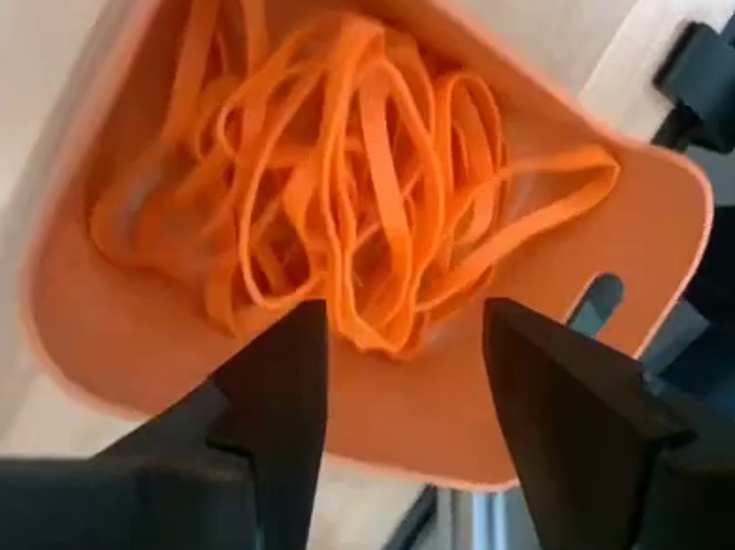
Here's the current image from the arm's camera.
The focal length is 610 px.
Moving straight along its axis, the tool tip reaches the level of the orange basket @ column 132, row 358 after 1.4 centimetres.
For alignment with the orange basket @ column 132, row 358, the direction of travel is left.
